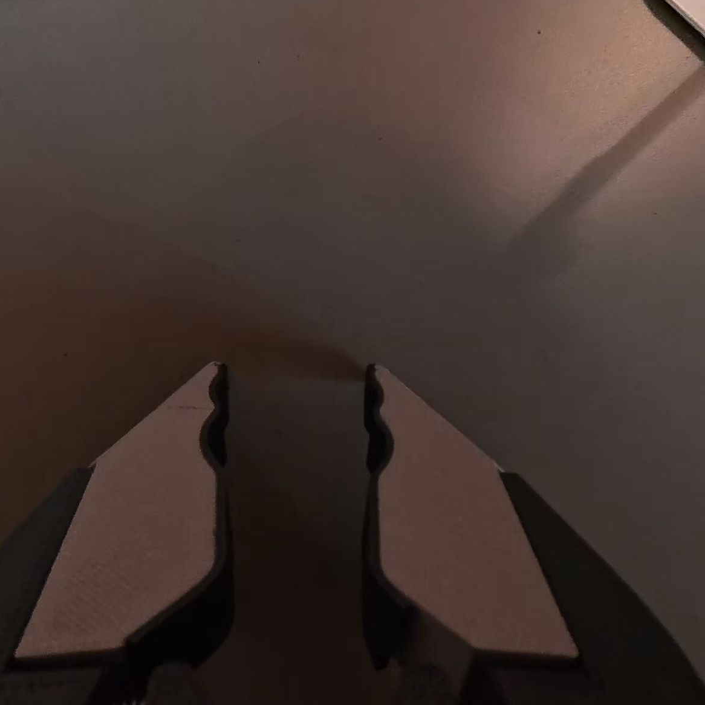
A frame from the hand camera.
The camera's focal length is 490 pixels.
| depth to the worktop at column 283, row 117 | 19cm. |
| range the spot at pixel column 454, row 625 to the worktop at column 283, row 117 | 18cm. |
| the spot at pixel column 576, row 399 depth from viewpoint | 17cm. |
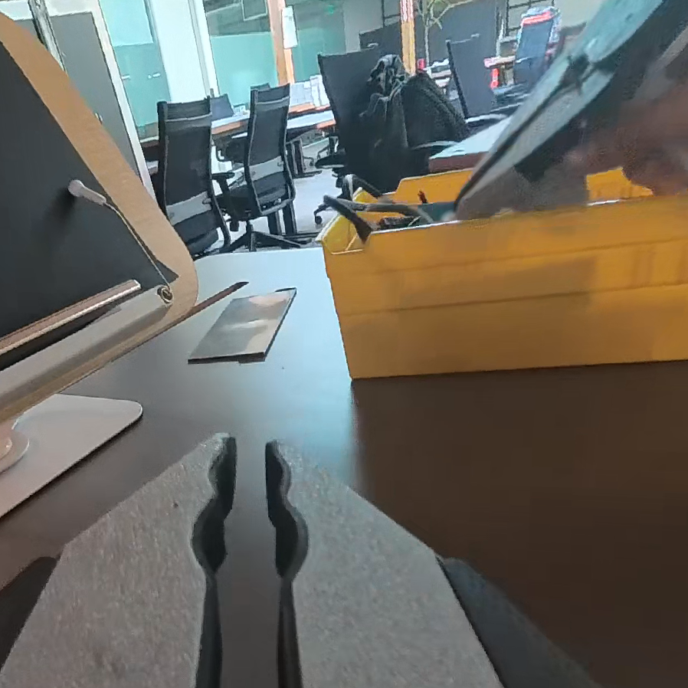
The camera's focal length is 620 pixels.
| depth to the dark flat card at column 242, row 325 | 63cm. |
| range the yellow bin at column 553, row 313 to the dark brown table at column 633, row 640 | 24cm. |
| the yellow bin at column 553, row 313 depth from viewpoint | 43cm. |
